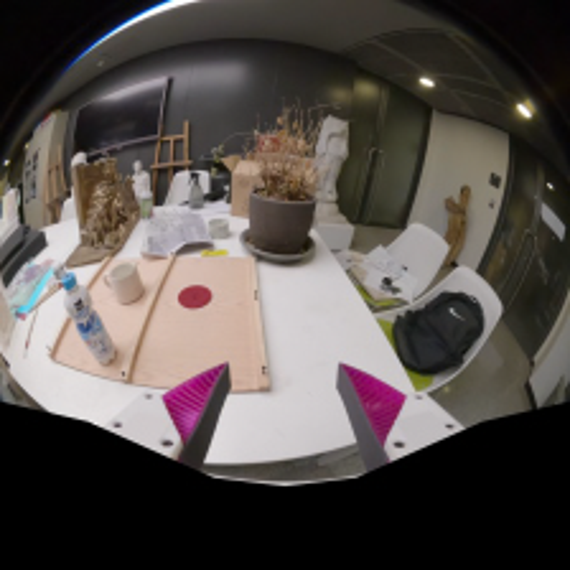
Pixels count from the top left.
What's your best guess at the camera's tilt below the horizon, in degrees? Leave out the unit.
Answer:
36
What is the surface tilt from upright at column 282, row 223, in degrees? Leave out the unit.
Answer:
3
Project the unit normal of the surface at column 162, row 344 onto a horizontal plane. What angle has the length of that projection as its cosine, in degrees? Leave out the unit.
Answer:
89
